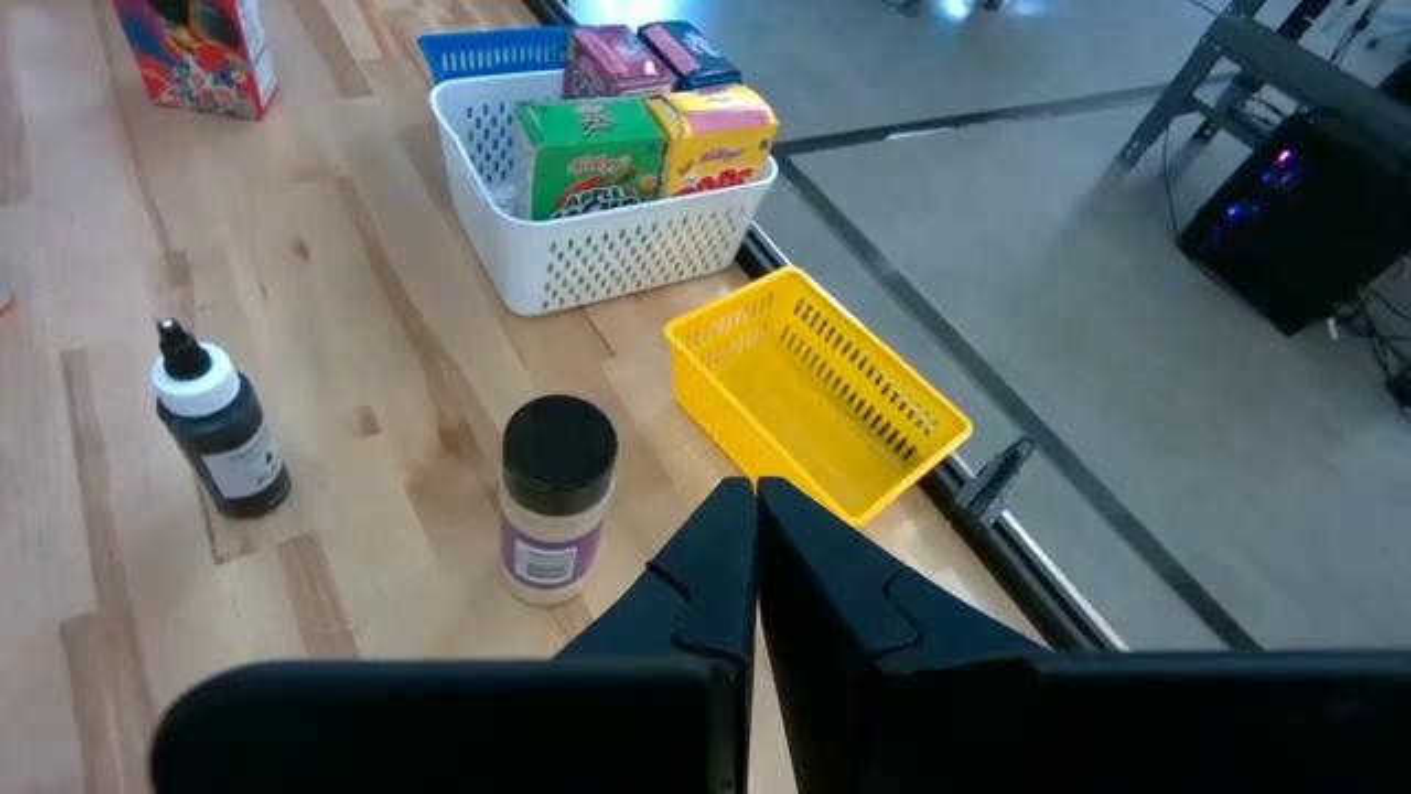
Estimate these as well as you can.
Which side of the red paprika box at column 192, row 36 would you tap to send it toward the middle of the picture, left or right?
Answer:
left
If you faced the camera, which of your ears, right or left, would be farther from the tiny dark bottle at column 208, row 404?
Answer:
left
